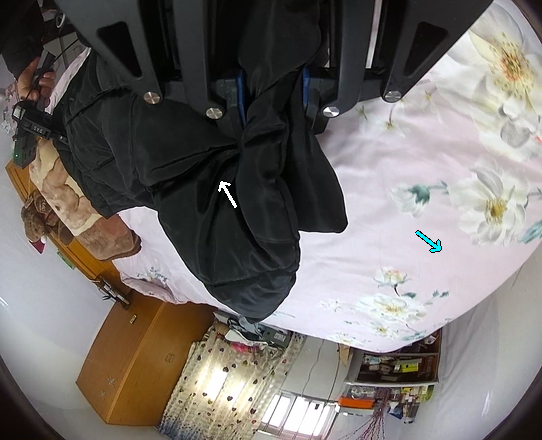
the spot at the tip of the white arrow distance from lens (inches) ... 5
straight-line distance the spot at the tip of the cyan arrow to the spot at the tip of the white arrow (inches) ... 14
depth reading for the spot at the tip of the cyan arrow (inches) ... 10
